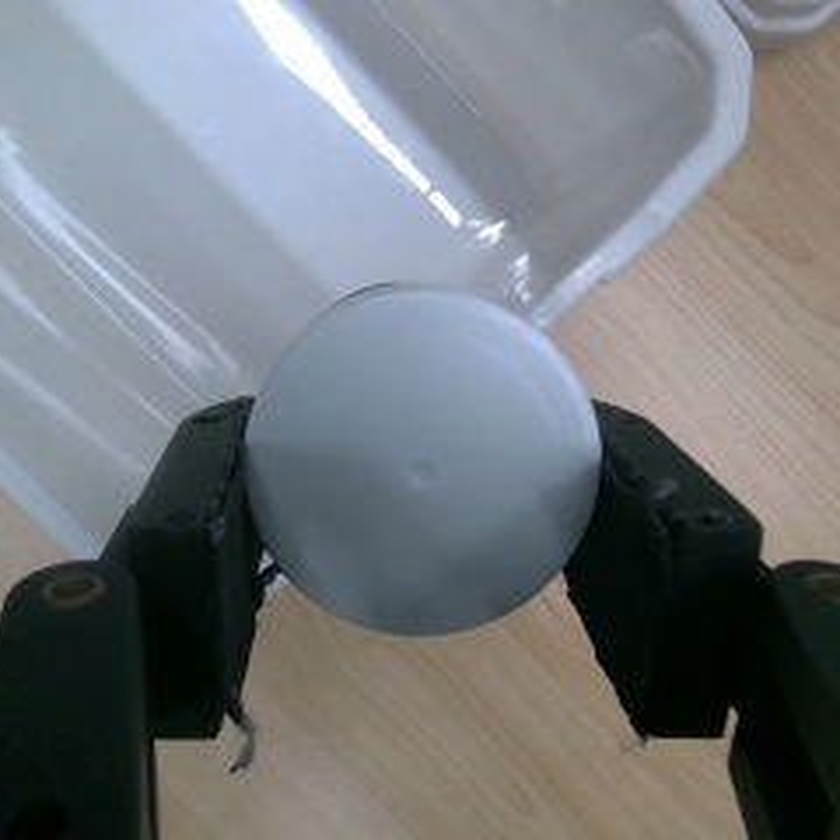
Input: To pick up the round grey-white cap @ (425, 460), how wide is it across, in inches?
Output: About 1.6 in.
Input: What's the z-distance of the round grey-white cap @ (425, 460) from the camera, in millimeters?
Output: About 88 mm.
